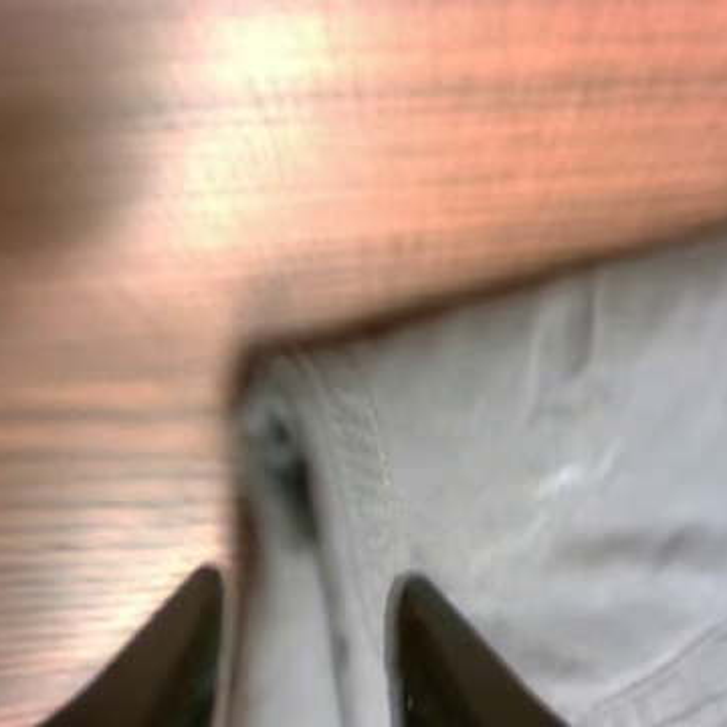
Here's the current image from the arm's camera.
**Question:** aim check on the grey cloth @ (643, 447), tolerance 5 centimeters
**Answer:** No.

**Question:** Please estimate how far the grey cloth lies ahead of the gripper tips along its pointing axis. Use centimeters.
**Answer:** 10.3

